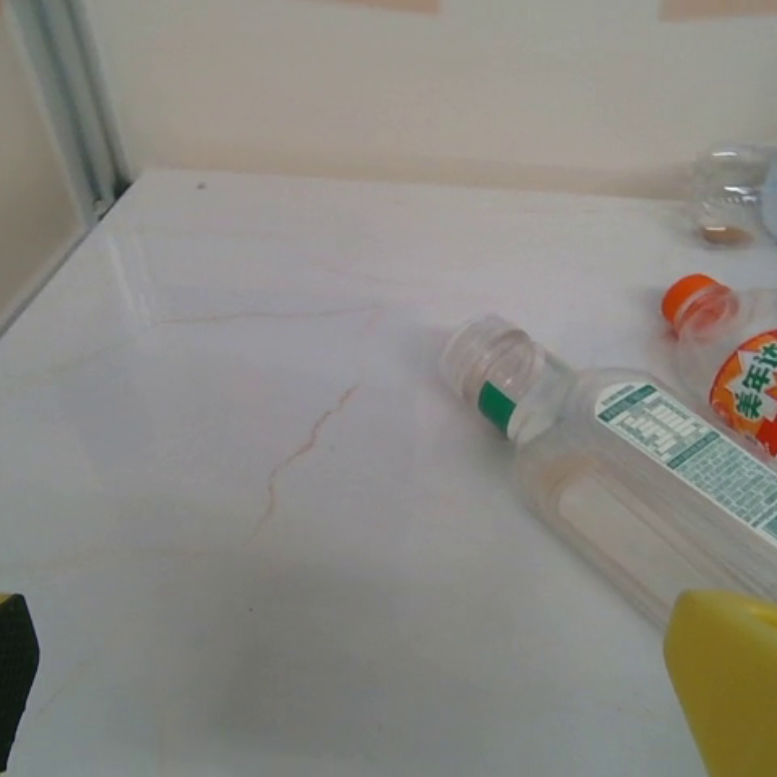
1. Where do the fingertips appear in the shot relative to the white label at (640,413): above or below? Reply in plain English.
In the shot, the fingertips are below the white label at (640,413).
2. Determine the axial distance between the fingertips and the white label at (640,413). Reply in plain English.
I'd say 13.1 centimetres.
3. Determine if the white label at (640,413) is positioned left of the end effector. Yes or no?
no
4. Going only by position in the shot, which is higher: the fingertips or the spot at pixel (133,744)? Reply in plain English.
In the shot, the fingertips appear higher than the spot at pixel (133,744).
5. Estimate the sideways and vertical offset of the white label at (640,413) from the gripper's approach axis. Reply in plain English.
Move the gripper 10.5 centimetres right and 3.4 centimetres down.
